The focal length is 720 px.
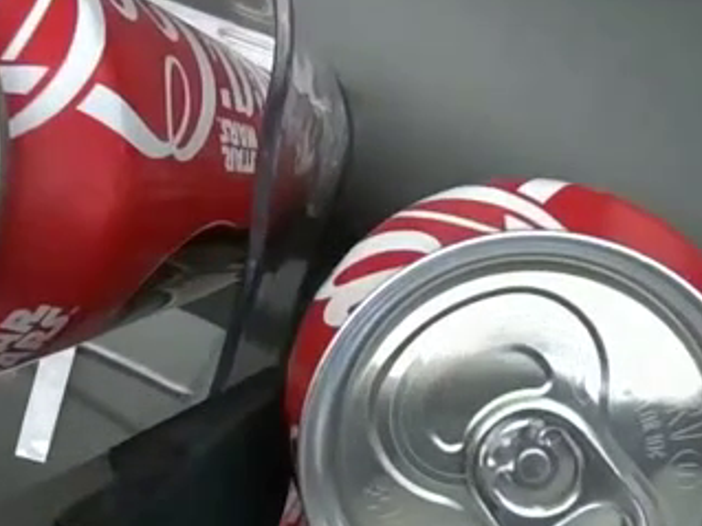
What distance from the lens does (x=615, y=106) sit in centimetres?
18.9

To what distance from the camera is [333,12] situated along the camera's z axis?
200 mm

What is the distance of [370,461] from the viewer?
0.086m

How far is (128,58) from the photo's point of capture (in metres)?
0.099

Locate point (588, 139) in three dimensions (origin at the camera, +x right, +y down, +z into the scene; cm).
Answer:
(6.6, -3.4, 19.1)

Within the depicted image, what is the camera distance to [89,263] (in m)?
0.096

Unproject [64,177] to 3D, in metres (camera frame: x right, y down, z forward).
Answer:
(-0.034, -0.010, 0.091)

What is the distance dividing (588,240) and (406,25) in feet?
0.439

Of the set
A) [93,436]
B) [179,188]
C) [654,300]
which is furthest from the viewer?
[93,436]

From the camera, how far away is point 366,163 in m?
0.202

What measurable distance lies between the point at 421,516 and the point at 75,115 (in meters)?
0.063

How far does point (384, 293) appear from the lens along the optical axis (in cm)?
8.4

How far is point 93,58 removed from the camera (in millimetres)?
93

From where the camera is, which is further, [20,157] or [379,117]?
[379,117]

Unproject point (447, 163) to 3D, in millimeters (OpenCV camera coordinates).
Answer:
(27, -28, 198)

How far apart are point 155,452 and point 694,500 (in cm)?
6.1

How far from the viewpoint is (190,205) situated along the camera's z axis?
114 mm

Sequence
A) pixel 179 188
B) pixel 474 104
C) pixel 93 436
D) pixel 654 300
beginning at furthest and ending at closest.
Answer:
pixel 93 436 → pixel 474 104 → pixel 179 188 → pixel 654 300

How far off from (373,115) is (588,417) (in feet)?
0.445

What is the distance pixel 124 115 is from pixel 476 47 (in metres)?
0.123

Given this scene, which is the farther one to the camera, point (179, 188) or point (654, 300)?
point (179, 188)

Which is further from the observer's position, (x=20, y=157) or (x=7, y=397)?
(x=7, y=397)

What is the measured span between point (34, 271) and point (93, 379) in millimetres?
140
